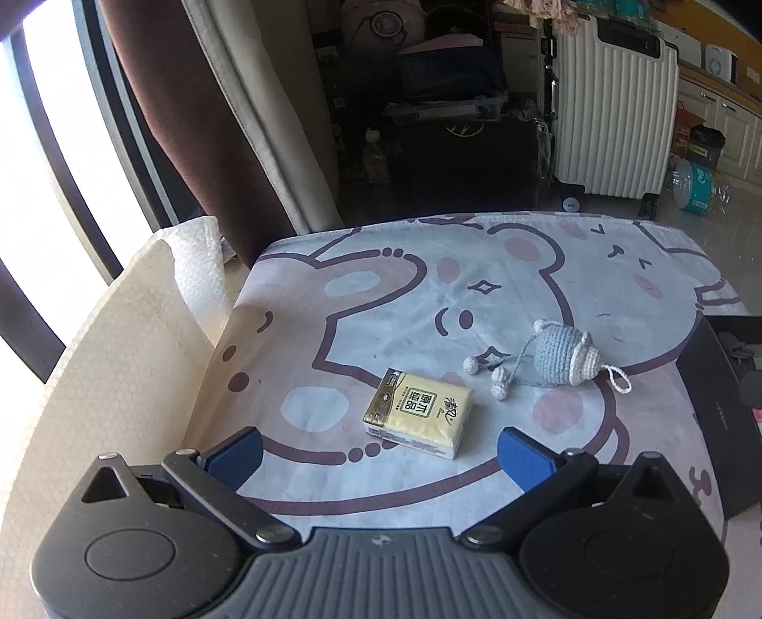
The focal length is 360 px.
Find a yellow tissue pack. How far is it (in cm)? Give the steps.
Pixel: (414, 411)
Edges: (373, 398), (464, 425)
Span in the image = √((464 - 373)² + (425 - 398)²) = 95 px
Physical span ≈ 7.3 cm
Depth = focal length · physical span / span in the image = 360 · 7.3 / 95 = 27.7 cm
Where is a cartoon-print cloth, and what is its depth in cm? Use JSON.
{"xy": [329, 310], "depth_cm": 39.0}
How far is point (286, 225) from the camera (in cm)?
48.9
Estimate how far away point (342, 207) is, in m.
0.808
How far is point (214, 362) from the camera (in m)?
0.376
